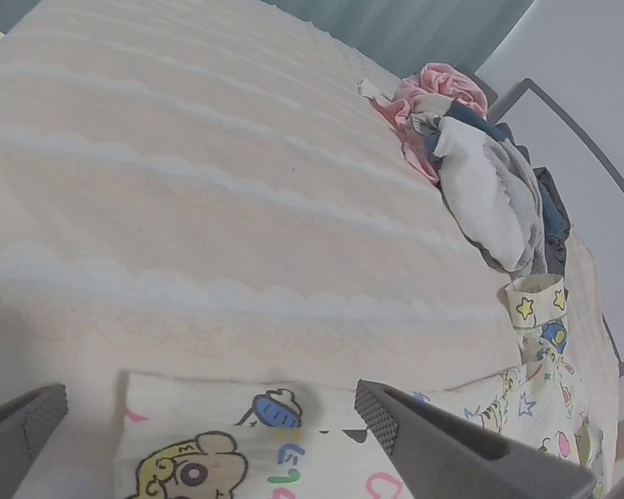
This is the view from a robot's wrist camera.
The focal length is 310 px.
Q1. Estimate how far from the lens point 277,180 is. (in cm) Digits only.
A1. 20.8

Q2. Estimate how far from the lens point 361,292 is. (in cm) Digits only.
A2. 19.2

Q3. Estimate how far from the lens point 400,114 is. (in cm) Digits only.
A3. 49.2

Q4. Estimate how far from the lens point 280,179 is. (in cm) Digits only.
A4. 21.0

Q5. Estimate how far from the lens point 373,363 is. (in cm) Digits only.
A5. 16.3

